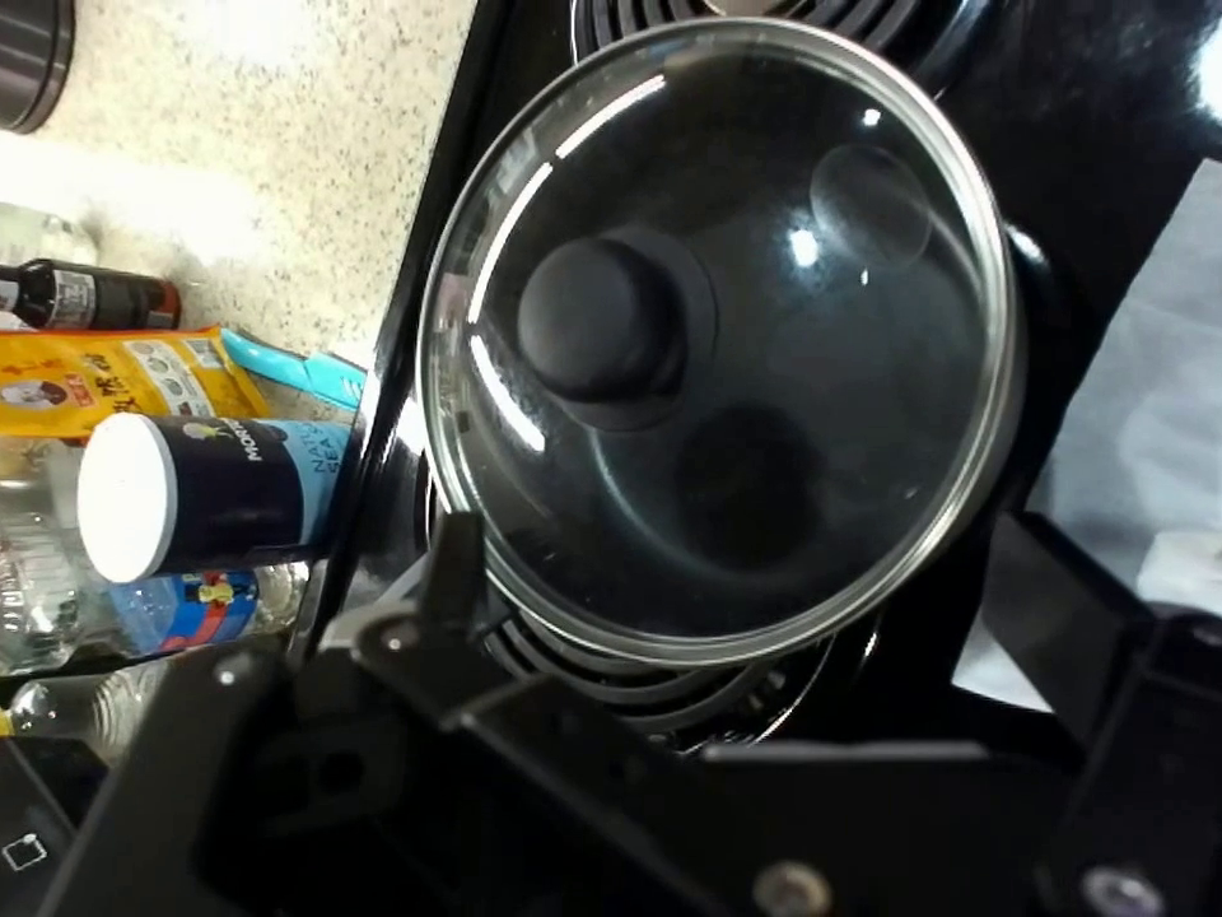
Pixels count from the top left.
- Give me a length estimate for the salt canister. Measure in mm.
- about 130 mm
- Does the width of the salt canister exceed 190 mm? Yes or no?
- no
